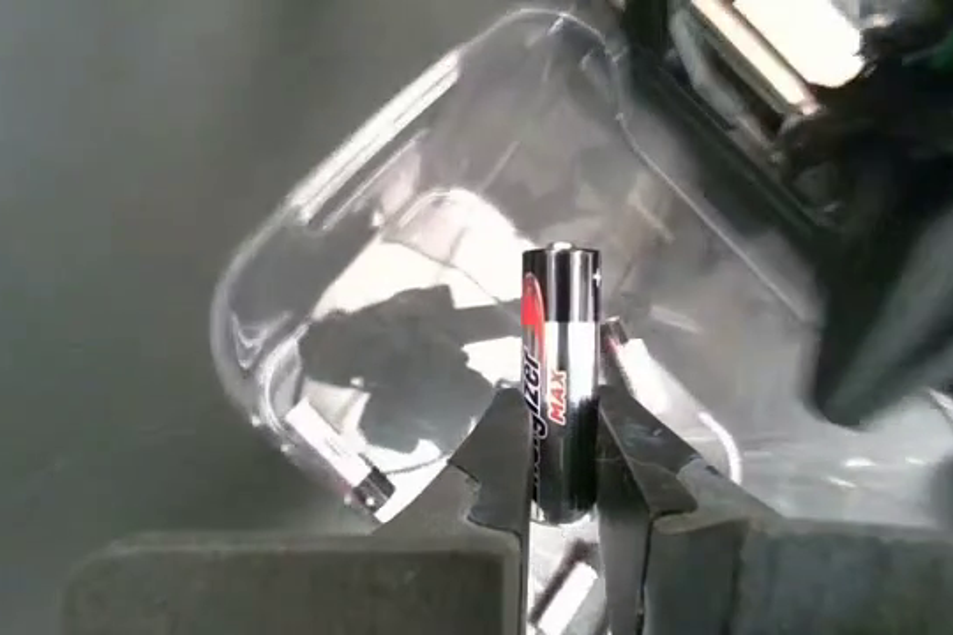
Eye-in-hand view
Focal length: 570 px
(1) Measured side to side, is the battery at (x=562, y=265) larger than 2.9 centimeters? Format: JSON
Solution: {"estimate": false}
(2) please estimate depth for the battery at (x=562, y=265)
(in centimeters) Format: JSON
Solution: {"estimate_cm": 10.6}
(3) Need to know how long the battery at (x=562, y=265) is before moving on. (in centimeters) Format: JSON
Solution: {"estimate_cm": 5.1}
